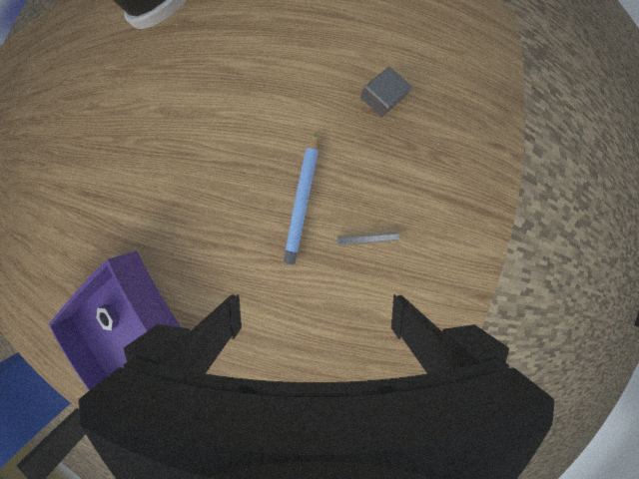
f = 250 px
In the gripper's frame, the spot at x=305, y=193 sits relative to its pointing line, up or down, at 7.4 cm up.
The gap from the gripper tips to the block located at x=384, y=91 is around 16.5 cm.
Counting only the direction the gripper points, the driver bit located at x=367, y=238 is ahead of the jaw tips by 5.9 cm.
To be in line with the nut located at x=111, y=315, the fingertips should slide 22.1 cm left.
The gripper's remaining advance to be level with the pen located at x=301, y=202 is 5.6 cm.
